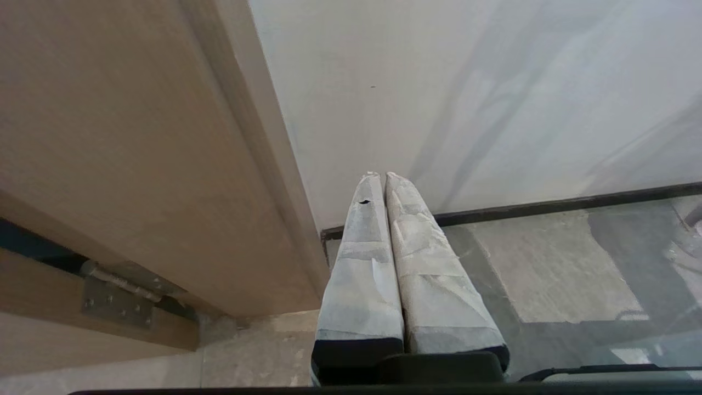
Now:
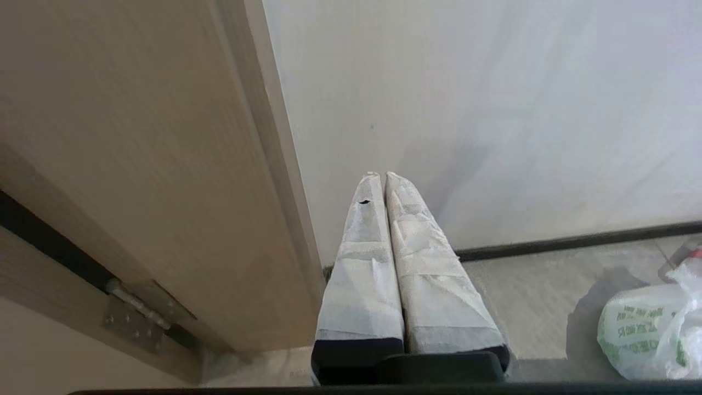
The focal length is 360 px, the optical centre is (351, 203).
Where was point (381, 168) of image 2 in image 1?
[384, 130]
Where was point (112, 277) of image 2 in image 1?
[86, 260]
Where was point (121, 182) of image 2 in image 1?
[67, 172]
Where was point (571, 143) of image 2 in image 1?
[602, 101]
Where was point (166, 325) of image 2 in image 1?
[156, 297]
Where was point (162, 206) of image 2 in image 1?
[125, 194]
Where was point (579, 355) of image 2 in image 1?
[581, 318]
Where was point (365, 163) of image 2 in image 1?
[366, 125]
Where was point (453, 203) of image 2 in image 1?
[462, 165]
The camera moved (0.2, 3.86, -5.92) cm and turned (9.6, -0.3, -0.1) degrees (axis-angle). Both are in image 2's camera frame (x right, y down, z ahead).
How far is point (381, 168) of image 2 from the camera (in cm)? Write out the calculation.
In image 1: (384, 130)
Lens distortion: small
With the camera's turn undone = (384, 130) rotated by (-9.6, 0.3, 0.1) degrees = (385, 191)
Disparity in y = 191 − 168 = 23 px
Pixels from centre = 191 − 203 = -12 px
Depth = (focal length × move down − pixels from centre × move ahead) / disparity = (360 × 3.86 − (-12) × (-5.92)) / 23 = (1389.6 − 71.04) / 23 = 1318.56 / 23 = 57.3 cm
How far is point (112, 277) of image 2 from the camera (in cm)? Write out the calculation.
In image 1: (86, 260)
Lens distortion: small
With the camera's turn undone = (86, 260) rotated by (-9.6, 0.3, 0.1) degrees = (78, 323)
Disparity in y = 323 − 277 = 46 px
Pixels from centre = 323 − 203 = 120 px
Depth = (focal length × move down − pixels from centre × move ahead) / disparity = (360 × 3.86 − 120 × (-5.92)) / 46 = (1389.6 − (-710.4)) / 46 = 2100 / 46 = 45.7 cm
